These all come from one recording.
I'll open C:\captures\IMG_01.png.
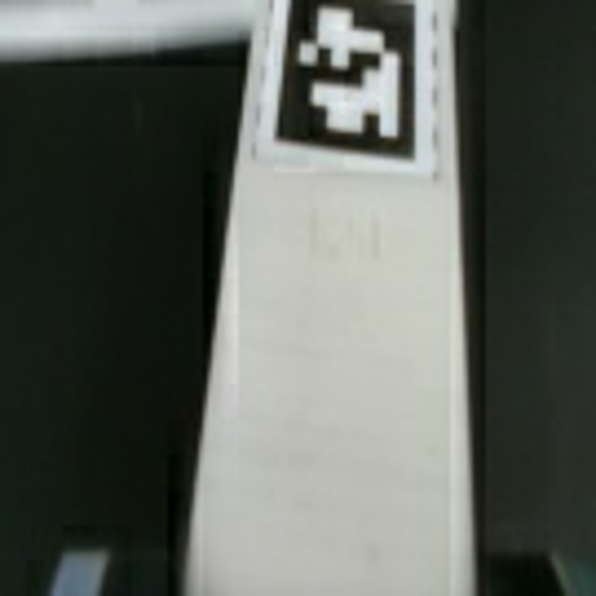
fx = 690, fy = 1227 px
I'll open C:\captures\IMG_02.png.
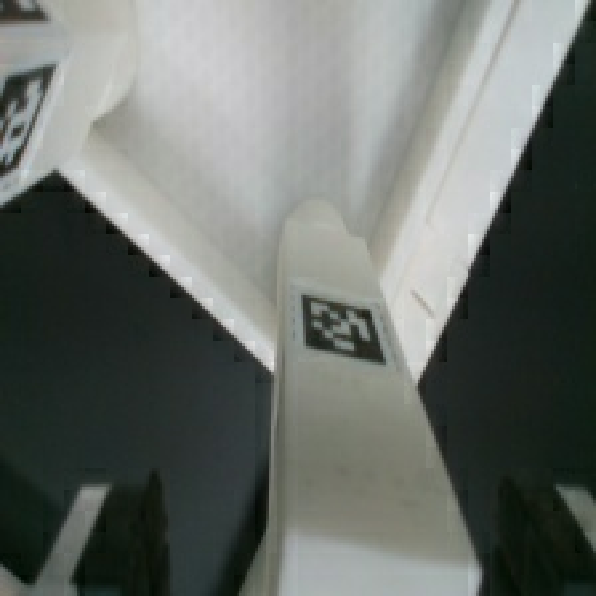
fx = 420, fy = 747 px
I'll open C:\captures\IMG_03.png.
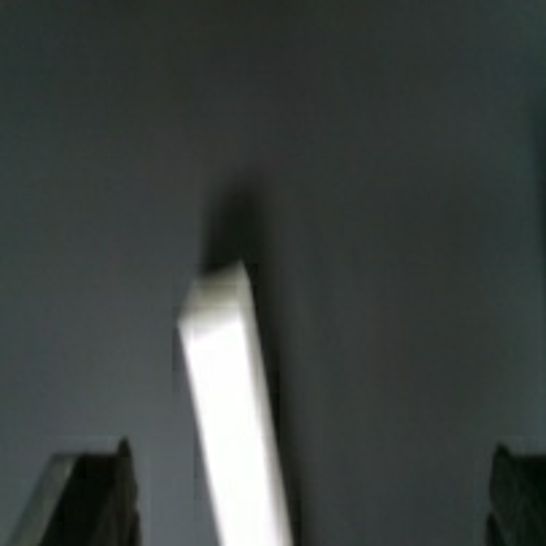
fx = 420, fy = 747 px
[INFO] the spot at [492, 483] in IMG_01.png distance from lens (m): 0.171
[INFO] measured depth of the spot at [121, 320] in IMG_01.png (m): 0.179
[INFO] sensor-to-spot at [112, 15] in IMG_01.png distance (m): 0.205
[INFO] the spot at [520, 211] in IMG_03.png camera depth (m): 0.166
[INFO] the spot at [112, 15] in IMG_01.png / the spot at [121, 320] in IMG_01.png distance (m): 0.058
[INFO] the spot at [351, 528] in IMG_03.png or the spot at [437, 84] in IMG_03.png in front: spot at [437, 84] in IMG_03.png
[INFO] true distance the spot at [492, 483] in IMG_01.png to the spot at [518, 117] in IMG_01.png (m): 0.064
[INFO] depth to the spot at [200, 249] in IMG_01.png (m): 0.185
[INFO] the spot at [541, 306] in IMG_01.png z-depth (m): 0.185
